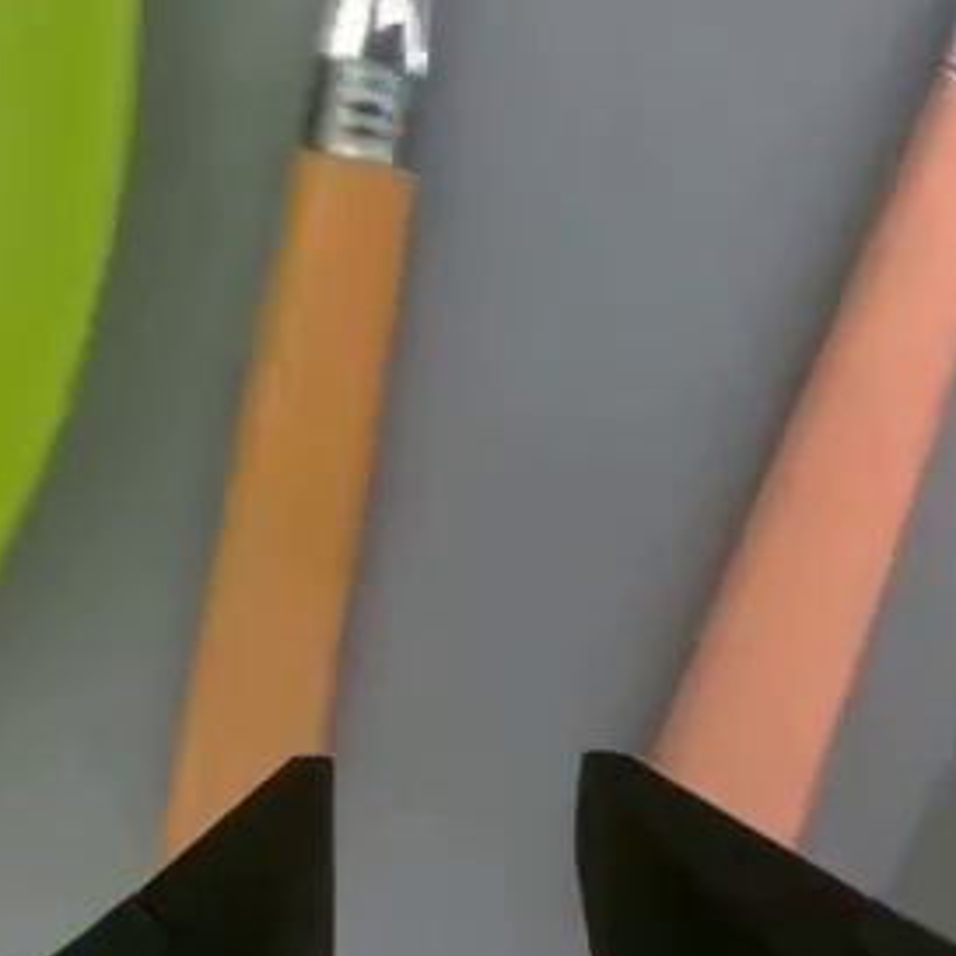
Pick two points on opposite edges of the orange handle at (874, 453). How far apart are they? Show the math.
Real span ~ 1.5 cm
Edges: (790, 425), (923, 470)
Apparent span = sqrt((923 - 790)**2 + (470 - 425)**2) = 140 px
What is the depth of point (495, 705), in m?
0.150
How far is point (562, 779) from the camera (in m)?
0.154
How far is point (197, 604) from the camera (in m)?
0.147
